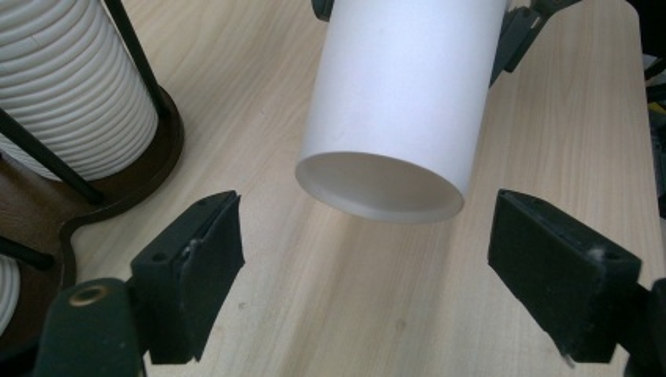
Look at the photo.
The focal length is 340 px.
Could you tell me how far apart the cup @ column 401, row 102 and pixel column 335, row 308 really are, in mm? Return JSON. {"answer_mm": 131}
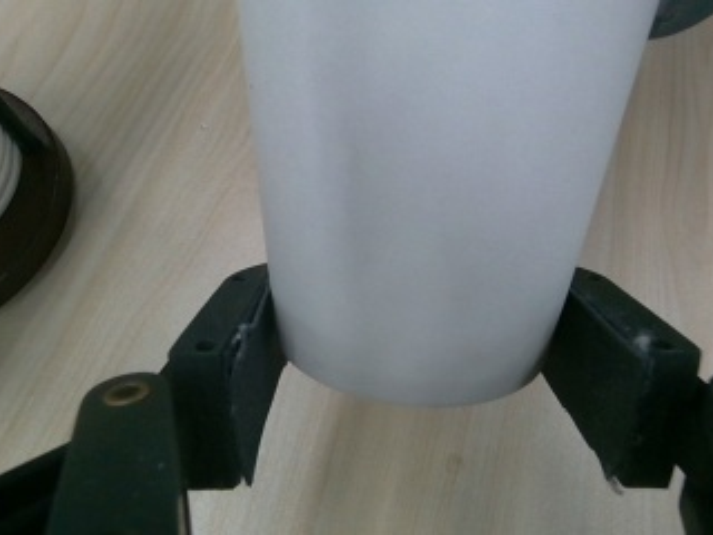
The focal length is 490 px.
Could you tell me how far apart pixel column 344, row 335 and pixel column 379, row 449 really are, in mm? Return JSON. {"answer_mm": 96}
